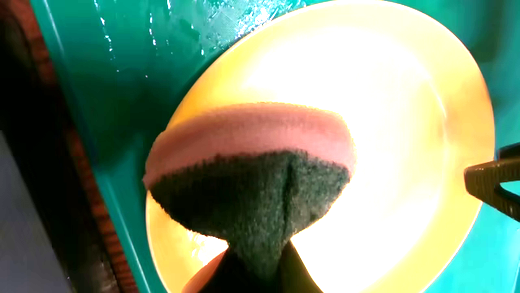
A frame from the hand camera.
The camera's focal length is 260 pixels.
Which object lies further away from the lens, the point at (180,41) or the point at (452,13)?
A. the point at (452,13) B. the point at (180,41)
A. the point at (452,13)
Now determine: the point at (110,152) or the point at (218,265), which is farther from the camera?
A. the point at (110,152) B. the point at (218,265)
A. the point at (110,152)
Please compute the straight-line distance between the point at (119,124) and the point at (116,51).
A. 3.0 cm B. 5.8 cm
A. 3.0 cm
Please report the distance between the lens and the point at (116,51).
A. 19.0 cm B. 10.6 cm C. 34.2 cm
B. 10.6 cm
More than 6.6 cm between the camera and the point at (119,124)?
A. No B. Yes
B. Yes
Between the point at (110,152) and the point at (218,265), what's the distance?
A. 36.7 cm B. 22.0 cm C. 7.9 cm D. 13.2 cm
C. 7.9 cm
